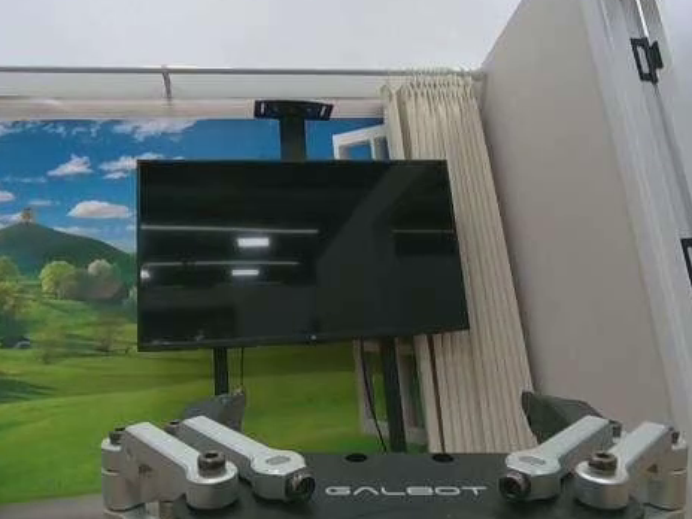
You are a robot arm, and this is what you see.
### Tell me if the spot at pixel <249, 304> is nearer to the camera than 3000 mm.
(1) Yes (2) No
(1) Yes

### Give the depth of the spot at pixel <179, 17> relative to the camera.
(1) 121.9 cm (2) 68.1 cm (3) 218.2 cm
(3) 218.2 cm

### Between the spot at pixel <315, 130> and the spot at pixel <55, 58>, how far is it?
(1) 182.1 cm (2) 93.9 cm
(2) 93.9 cm

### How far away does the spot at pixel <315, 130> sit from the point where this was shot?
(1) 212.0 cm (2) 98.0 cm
(1) 212.0 cm

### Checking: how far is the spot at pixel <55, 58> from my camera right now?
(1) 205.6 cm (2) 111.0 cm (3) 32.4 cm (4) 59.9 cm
(1) 205.6 cm

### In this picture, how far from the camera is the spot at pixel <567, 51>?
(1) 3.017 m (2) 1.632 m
(2) 1.632 m

